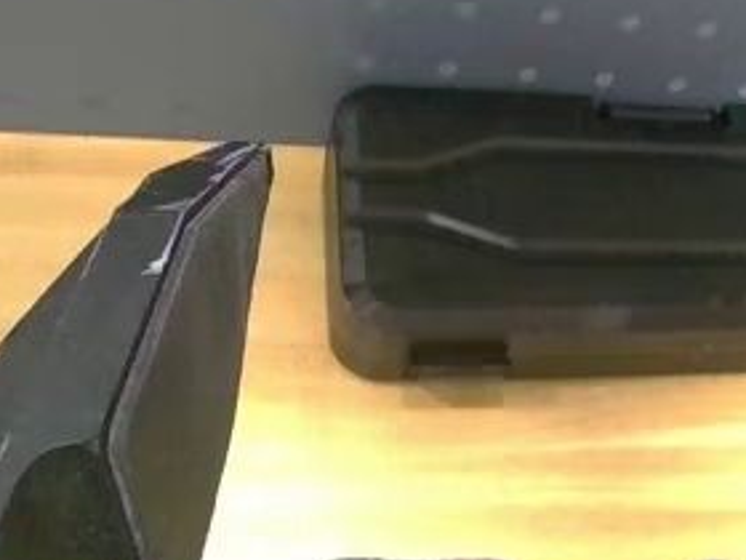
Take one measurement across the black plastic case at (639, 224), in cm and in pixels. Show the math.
Real size: about 7.7 cm
Endpoints: (639, 105), (639, 372)
Apparent size = 372 - 105 = 267 px
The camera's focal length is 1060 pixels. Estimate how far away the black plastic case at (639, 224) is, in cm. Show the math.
Distance = focal length * real size / apparent size = 1060 * 7.7 / 267 = 30.6 cm
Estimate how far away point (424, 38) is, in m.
0.30
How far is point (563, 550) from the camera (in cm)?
25.7
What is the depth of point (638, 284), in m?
0.27
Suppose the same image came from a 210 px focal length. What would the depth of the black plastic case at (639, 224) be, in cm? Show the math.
Distance = focal length * real size / apparent size = 210 * 7.7 / 267 = 6.1 cm
